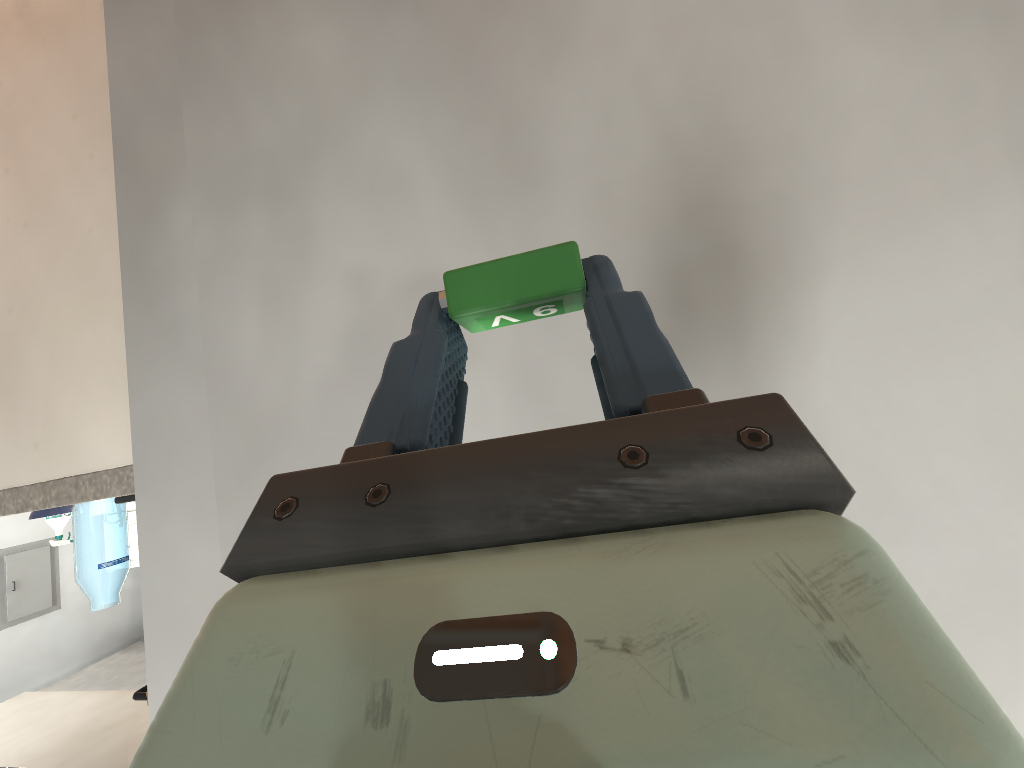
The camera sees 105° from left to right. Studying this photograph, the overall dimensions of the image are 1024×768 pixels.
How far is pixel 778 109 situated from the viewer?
0.32 metres

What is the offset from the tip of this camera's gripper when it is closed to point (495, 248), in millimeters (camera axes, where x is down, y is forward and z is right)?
(-99, 220, -18)

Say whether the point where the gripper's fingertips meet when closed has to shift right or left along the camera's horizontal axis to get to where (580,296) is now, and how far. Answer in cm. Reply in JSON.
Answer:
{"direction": "right", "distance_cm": 2.0}

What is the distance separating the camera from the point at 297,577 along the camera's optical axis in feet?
0.20

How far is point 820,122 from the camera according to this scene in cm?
31.0

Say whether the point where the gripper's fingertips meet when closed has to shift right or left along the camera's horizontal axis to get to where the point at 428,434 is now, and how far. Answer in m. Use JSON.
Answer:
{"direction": "left", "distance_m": 0.023}

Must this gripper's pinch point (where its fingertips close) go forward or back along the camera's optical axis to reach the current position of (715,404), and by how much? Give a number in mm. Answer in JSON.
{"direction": "back", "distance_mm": 86}

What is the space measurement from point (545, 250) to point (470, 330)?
4.1cm

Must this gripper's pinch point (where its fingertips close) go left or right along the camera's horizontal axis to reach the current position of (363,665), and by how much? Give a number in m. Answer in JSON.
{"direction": "left", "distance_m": 0.021}

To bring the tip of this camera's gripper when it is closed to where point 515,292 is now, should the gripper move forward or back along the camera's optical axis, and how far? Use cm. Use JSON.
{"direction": "back", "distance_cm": 2.5}

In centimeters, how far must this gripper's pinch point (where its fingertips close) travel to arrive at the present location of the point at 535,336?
20.6

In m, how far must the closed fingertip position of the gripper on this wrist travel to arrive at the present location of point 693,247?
0.25

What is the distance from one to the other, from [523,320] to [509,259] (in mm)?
25

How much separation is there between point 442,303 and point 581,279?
0.05 m

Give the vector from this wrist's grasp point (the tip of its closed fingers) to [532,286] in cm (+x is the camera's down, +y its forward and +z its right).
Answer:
(-0.1, -2.6, 0.4)

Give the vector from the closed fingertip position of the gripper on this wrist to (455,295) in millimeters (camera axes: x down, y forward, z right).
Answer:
(0, -21, -21)

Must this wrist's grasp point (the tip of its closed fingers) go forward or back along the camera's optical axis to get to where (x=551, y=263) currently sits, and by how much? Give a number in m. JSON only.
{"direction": "back", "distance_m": 0.026}

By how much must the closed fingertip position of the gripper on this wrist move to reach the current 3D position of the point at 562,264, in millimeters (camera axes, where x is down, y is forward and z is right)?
(-8, -27, 13)

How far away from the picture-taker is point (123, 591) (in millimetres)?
4034

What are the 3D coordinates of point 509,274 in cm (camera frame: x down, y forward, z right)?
(-3.5, 12.6, -0.1)
